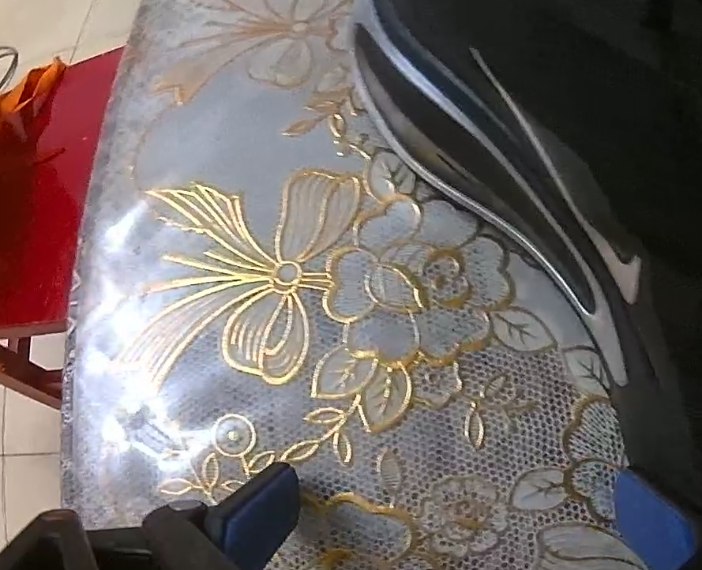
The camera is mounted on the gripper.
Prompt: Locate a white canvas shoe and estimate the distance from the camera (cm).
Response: not in this picture

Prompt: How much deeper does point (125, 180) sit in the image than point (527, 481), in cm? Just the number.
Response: 5.4

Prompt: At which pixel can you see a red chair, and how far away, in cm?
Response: (9, 205), 64.9 cm

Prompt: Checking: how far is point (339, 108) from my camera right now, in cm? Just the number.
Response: 21.7

